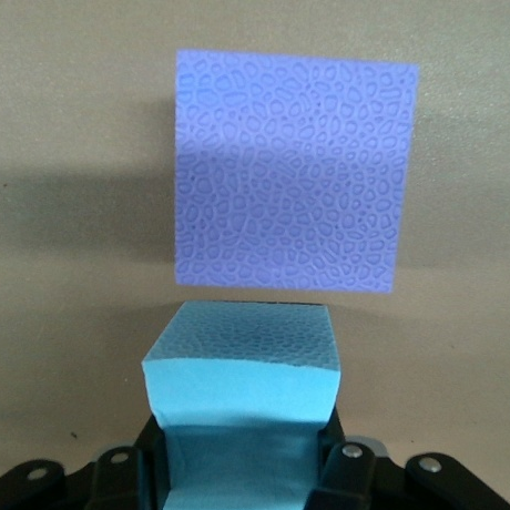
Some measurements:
I'm about to grab the purple block seen at x=292, y=144. How wide is it, in mm? Return JSON. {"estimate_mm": 55}
